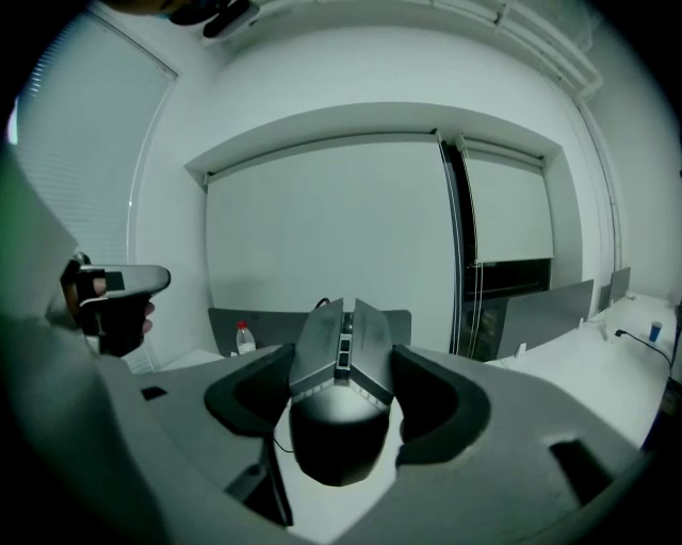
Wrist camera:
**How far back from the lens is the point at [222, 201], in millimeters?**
around 730 mm

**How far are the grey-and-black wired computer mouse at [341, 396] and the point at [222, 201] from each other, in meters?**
around 1.019 m

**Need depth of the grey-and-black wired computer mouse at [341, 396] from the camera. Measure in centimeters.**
around 6.7 cm

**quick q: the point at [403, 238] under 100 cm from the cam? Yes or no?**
yes

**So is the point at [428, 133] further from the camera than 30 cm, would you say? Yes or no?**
yes

